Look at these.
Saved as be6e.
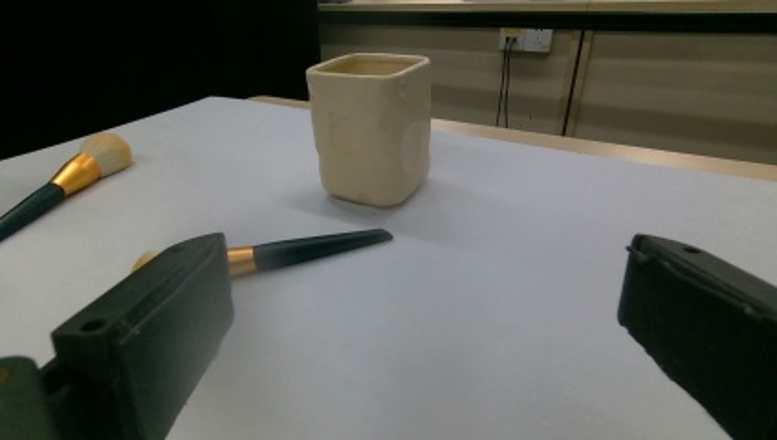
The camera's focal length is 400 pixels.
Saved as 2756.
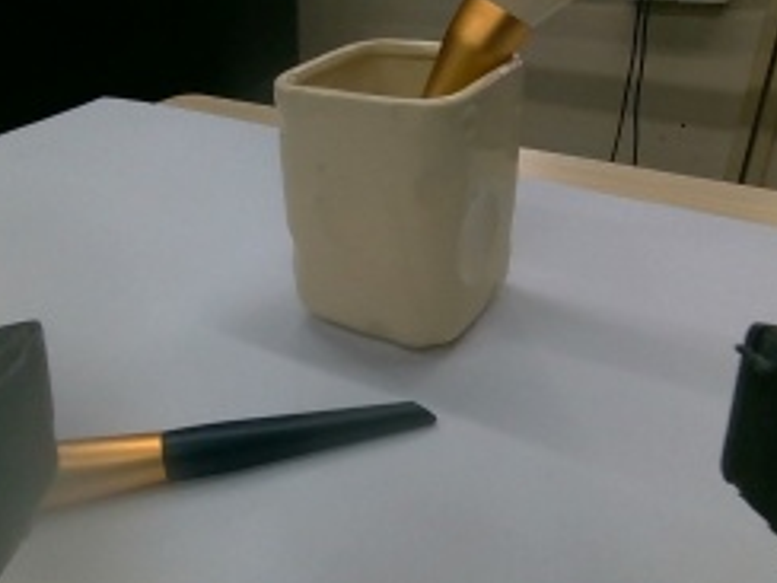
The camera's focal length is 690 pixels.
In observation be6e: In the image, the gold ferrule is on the left.
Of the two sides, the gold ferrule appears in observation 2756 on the left.
